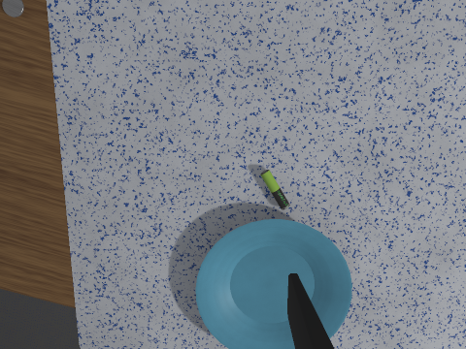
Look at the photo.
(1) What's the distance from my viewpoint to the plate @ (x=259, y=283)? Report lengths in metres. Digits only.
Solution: 0.368
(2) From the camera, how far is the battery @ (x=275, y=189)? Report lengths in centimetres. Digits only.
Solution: 34.0
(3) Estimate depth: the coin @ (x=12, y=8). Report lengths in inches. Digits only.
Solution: 12.5
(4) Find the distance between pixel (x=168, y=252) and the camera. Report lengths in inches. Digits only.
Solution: 14.4
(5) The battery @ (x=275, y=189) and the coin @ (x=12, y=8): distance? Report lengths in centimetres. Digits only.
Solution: 30.6
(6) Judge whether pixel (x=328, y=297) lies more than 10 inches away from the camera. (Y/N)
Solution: Y.
